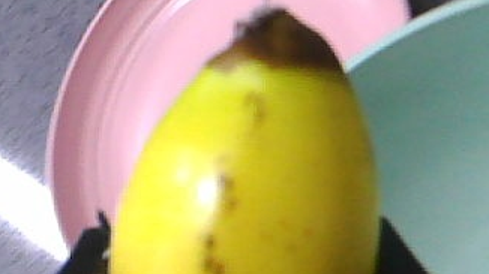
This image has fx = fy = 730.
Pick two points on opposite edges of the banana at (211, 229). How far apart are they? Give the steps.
Physical span ~ 3.2 cm
Edges: (115, 228), (377, 231)
Apparent span = sqrt((377 - 115)**2 + (231 - 228)**2) = 262 px
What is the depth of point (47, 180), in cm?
39.0
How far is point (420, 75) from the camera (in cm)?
21.8
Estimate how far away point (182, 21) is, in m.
0.39
